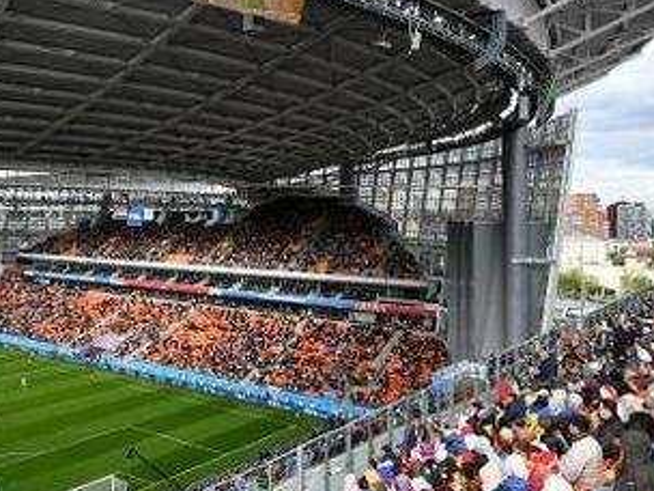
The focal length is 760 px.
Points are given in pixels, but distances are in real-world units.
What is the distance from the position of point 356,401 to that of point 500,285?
7613 millimetres

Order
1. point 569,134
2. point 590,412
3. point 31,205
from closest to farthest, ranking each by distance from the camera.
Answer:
point 590,412, point 569,134, point 31,205

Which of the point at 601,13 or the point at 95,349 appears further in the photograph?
the point at 95,349

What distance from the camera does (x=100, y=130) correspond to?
3476 centimetres

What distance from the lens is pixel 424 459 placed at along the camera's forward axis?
39.2ft

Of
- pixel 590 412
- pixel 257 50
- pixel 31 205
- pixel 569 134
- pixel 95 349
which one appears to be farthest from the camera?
pixel 31 205

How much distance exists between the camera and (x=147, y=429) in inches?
1134

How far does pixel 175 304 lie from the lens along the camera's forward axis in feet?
162

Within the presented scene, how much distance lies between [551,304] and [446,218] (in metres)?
8.40

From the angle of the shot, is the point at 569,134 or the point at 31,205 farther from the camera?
the point at 31,205

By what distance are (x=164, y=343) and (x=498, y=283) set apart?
63.5 feet

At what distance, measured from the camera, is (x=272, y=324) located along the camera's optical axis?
42.5m

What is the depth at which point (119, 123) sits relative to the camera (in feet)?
110

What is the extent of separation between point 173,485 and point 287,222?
29.7 metres

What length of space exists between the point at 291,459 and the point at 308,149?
94.6 feet

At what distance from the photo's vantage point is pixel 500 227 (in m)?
33.1

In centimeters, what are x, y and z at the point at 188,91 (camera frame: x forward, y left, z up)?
(2773, 521, 575)

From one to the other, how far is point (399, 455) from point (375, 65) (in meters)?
14.5

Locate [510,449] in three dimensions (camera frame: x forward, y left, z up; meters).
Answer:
(9.36, -2.11, -2.35)

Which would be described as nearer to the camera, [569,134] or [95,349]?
[569,134]

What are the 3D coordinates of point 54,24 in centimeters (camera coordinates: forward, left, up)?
(1925, 721, 584)

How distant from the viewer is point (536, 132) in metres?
32.5

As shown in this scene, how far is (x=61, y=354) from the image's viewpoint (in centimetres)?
4346
